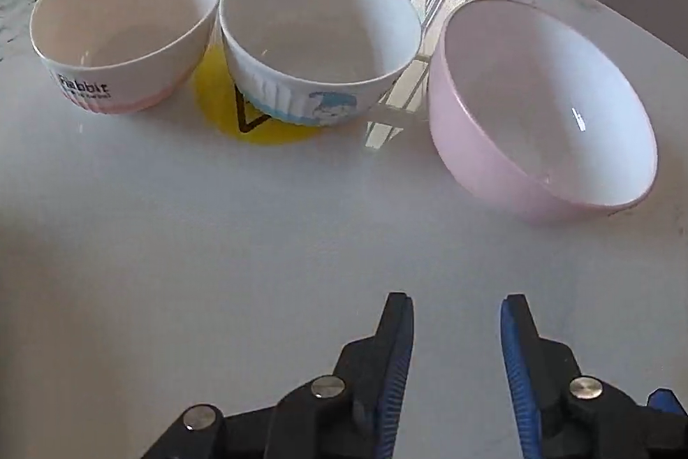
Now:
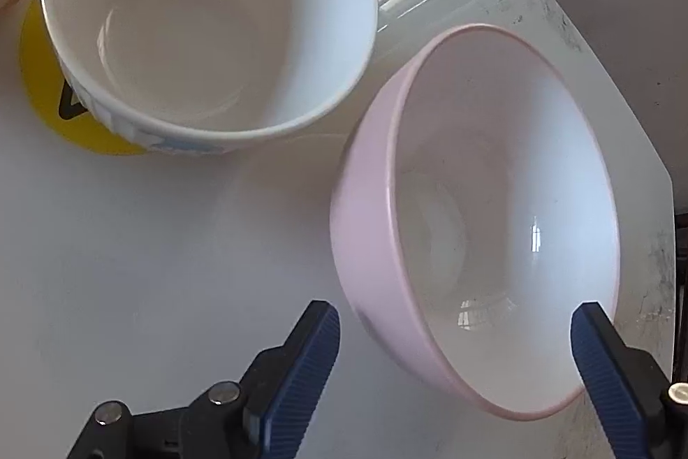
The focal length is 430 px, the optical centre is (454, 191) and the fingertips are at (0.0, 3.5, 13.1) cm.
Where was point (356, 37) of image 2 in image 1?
[409, 29]
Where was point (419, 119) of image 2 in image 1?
[463, 65]
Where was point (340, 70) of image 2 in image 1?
[406, 47]
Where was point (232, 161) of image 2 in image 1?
[363, 133]
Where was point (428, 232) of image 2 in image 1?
[506, 140]
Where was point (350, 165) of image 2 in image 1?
[433, 107]
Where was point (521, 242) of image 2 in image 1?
[571, 125]
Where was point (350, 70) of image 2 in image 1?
[416, 46]
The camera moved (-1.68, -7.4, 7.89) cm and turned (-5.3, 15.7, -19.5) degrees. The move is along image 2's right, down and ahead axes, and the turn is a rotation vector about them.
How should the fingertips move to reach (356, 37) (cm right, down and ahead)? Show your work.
Same point in image 1: (409, 29)
Lens distortion: small
With the camera's turn undone = (409, 29) rotated by (5.3, -15.7, 19.5) degrees = (352, -55)
Parallax in y = -55 − 37 = -92 px
Pixels from centre = -55 − 191 = -246 px
Depth = (focal length × move down − pixels from centre × move ahead) / parallax = (430 × (-7.4) − (-246) × 7.89) / (-92) = (-3182 − (-1940.94)) / (-92) = -1241.06 / (-92) = 13.5 cm
Right of the camera ≈ -3.3 cm
Down from the camera ≈ -5.2 cm
From the fingertips = (right, down, depth) − fingertips = (-3.3, -5.2, 13.5) − (0.0, 3.5, 13.1) = (-3.3, -8.7, 0.4) cm
Is that point where the fingertips would close? no
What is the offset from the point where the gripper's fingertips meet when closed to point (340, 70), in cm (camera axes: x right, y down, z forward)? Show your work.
Same point in image 1: (406, 47)
Lens distortion: small
With the camera's turn undone = (406, 47) rotated by (5.3, -15.7, 19.5) degrees = (343, -37)
Parallax in y = -37 − 70 = -107 px
Pixels from centre = -37 − 191 = -228 px
Depth = (focal length × move down − pixels from centre × move ahead) / parallax = (430 × (-7.4) − (-228) × 7.89) / (-107) = (-3182 − (-1798.92)) / (-107) = -1383.08 / (-107) = 12.9 cm
Right of the camera ≈ -3.6 cm
Down from the camera ≈ -3.8 cm
From the fingertips = (right, down, depth) − fingertips = (-3.6, -3.8, 12.9) − (0.0, 3.5, 13.1) = (-3.6, -7.3, -0.2) cm
Is that point where the fingertips would close? no
